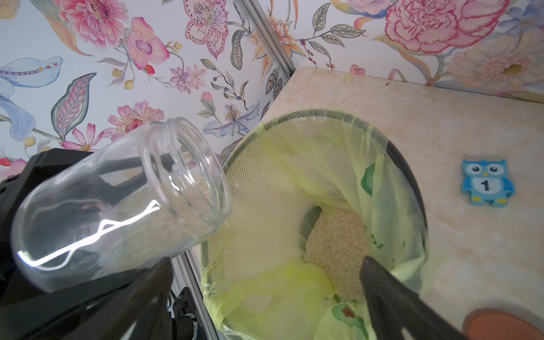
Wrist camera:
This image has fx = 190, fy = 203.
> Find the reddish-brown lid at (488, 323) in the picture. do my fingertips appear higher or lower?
higher
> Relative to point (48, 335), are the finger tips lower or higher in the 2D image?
higher
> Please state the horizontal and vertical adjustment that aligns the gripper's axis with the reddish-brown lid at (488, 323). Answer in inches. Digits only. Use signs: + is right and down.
(+11.2, +7.7)
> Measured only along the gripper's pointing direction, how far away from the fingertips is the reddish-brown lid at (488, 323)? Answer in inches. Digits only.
2.9
